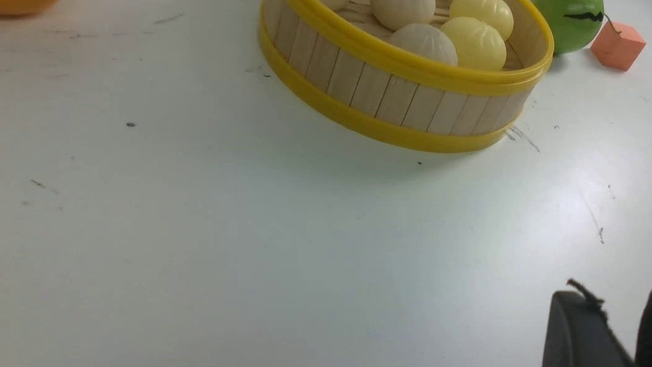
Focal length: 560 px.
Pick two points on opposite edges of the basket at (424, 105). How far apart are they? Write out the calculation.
Actual size ≈ 20.9 cm
Edges: (265, 57), (551, 57)
Size in pixels = 551 - 265 = 286 px
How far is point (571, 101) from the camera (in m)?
0.530
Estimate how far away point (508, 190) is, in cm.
39.6
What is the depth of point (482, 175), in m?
0.399
